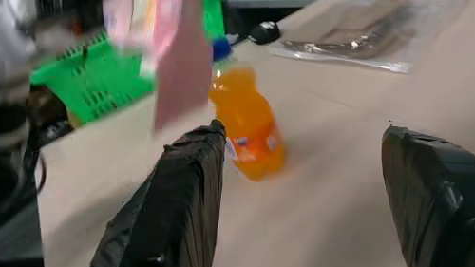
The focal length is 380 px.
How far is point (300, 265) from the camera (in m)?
0.291
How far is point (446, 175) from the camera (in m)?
0.070
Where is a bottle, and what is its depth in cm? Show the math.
Position in the image: (248, 121)
Endpoints: (216, 40), (264, 176)
Size in the image = sqrt((264 - 216)^2 + (176 - 40)^2) = 144 px
Physical size: about 14.2 cm
Depth = focal length * physical size / size in the image = 380 * 14.2 / 144 = 37.5 cm
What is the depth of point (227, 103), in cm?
34.9
